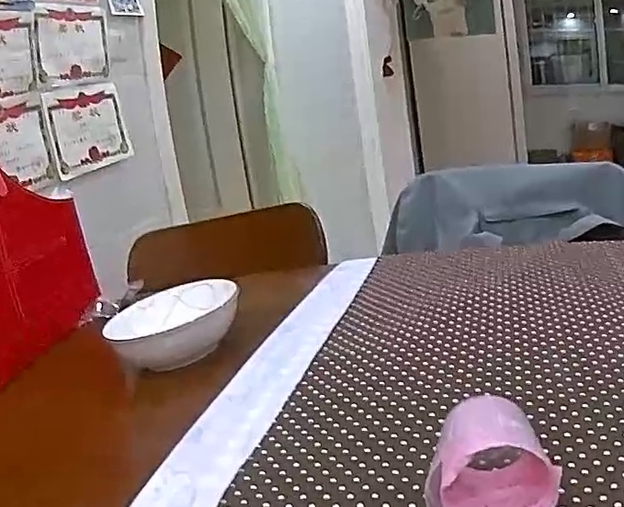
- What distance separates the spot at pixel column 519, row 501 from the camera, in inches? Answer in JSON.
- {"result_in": 10.5}
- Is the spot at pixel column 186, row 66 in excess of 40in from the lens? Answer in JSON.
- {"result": true}
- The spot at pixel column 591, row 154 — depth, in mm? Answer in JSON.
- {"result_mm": 4437}
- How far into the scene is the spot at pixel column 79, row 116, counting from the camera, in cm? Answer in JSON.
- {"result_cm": 127.3}
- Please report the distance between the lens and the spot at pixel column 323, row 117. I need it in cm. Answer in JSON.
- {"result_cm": 244.3}
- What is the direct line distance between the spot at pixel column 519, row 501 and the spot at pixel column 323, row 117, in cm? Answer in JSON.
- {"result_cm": 229.7}
